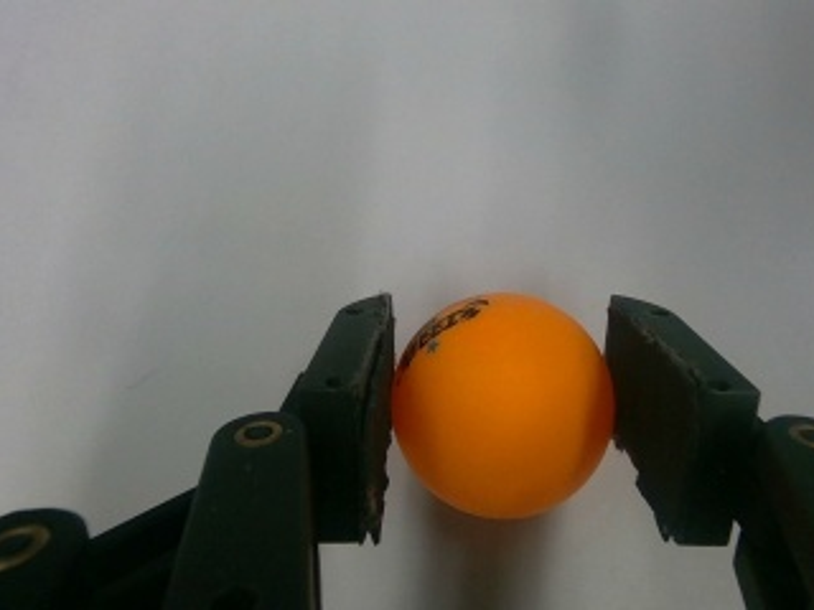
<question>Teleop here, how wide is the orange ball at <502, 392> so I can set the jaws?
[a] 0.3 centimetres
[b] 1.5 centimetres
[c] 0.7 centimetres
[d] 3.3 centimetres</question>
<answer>d</answer>
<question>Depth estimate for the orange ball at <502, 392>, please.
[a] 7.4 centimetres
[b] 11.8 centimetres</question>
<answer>a</answer>
